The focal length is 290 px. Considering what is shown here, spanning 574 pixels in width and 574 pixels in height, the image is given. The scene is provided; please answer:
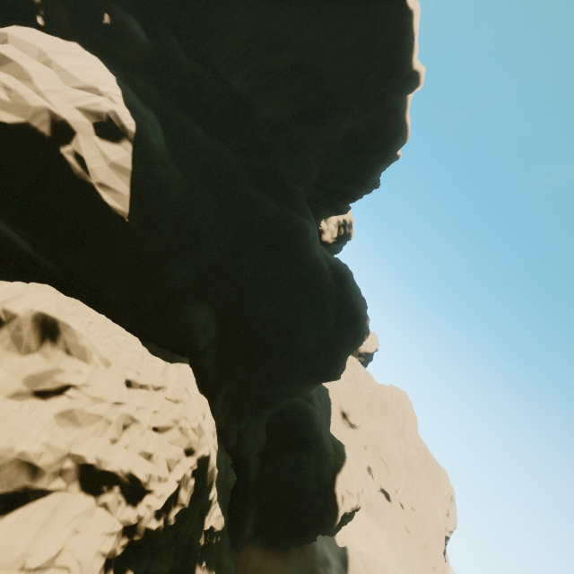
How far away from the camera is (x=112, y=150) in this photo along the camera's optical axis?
15992 mm

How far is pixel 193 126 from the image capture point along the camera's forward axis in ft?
74.6

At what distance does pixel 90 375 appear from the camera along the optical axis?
35.9ft

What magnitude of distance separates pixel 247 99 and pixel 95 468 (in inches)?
1147

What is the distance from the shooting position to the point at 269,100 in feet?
86.5

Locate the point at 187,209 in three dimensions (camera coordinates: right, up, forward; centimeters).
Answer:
(-742, 581, 2148)

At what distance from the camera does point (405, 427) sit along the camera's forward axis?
76.2 meters

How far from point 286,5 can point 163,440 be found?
29.7 m

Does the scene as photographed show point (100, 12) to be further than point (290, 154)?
No

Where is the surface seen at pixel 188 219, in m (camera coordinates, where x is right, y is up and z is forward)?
(-7.36, 5.08, 21.52)

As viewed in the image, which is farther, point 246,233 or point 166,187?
point 246,233

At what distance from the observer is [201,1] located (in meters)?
21.7

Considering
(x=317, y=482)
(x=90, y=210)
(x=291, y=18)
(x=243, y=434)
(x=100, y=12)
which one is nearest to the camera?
(x=90, y=210)

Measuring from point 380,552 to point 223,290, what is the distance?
55.9 metres

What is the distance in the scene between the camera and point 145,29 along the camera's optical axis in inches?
805

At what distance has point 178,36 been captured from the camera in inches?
889

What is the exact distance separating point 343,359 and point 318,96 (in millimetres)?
25539

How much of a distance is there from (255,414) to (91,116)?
89.7 ft

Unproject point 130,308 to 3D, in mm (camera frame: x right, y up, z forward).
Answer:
(-10761, -1511, 19734)

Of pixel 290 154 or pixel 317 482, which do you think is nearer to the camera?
pixel 290 154

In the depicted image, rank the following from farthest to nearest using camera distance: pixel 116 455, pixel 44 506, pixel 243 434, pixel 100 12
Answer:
pixel 243 434, pixel 100 12, pixel 116 455, pixel 44 506

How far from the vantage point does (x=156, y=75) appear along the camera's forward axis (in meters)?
21.6

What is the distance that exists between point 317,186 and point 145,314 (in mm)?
24982
